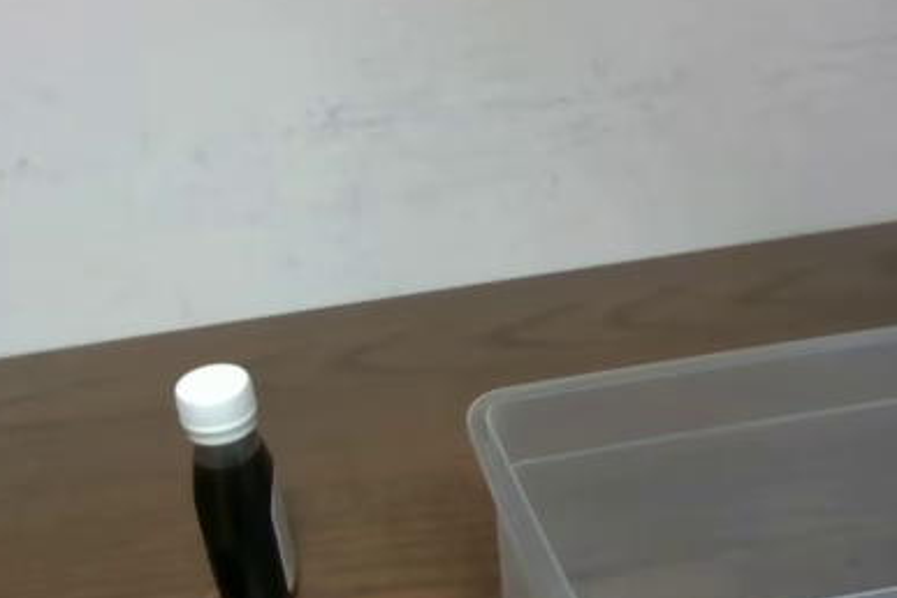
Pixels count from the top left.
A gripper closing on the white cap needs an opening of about 3.0 centimeters.
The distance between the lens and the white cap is 29.8 centimeters.
